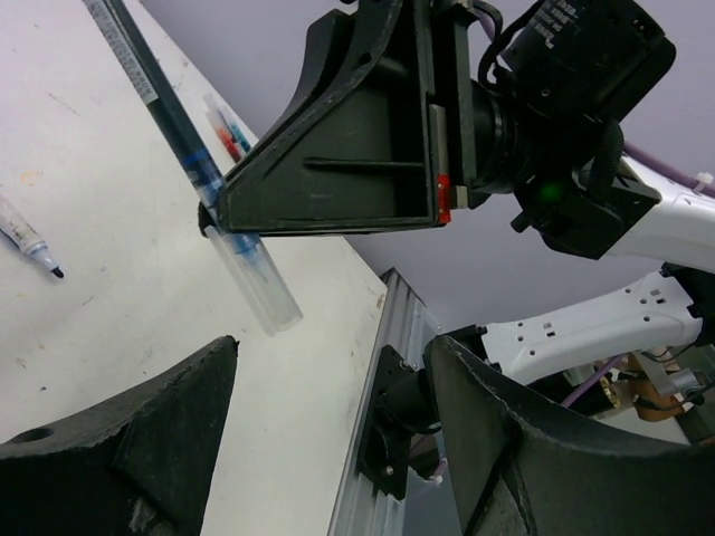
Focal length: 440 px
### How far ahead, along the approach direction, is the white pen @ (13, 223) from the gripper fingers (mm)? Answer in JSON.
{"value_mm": 137}

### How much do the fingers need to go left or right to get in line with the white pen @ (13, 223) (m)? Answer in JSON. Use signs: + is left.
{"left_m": 0.226}

